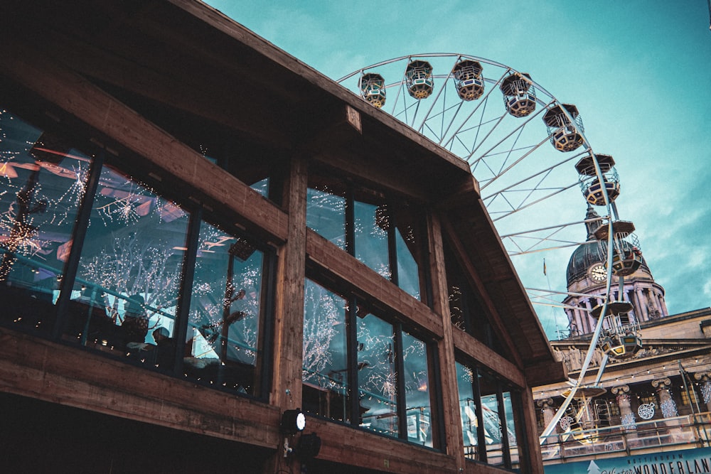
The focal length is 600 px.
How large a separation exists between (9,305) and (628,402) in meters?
48.6

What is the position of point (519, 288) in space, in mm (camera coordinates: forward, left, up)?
(13484, -3701, -1156)

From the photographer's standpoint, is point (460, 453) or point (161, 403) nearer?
point (161, 403)

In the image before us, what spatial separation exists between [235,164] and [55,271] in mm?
3163

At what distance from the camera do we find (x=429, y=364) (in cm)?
1058

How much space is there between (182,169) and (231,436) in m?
2.96

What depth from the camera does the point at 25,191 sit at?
536 centimetres

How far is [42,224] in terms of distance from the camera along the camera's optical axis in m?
5.38

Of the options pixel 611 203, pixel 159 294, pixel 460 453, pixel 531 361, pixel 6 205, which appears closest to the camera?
pixel 6 205

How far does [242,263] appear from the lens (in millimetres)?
7371

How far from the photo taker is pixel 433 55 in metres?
21.0

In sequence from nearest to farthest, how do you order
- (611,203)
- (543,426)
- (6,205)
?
(6,205) → (611,203) → (543,426)

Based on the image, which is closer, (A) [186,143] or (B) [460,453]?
(A) [186,143]

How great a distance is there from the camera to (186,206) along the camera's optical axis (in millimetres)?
6910

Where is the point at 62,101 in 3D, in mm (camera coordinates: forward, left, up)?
(5676, 2788, 1291)

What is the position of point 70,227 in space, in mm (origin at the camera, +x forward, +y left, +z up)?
(5578, 2660, 93)

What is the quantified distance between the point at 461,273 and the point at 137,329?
8.52 metres

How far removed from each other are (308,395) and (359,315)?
1.87 meters

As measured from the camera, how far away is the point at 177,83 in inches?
287

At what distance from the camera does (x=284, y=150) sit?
28.6ft

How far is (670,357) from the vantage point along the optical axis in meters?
44.0

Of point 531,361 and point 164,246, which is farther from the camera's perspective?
point 531,361

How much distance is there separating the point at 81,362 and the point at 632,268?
67.8ft
